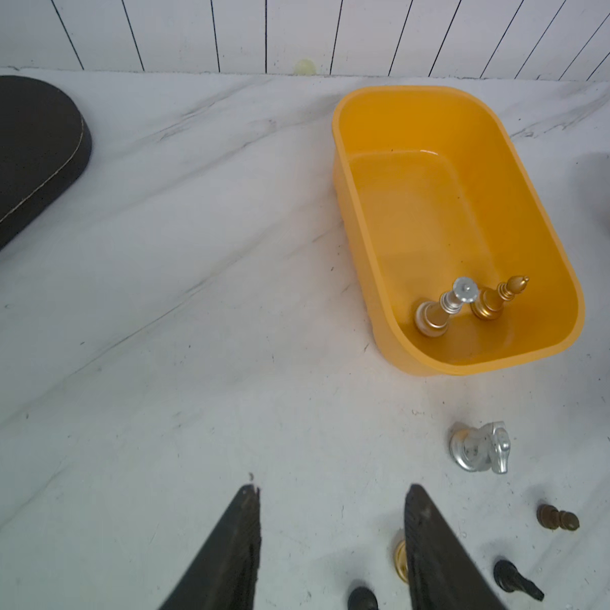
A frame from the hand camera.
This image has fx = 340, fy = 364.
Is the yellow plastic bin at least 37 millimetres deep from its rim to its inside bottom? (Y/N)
Y.
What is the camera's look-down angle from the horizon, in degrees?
68
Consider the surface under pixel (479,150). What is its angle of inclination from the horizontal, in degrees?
84
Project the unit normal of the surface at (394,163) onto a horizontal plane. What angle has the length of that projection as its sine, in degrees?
3
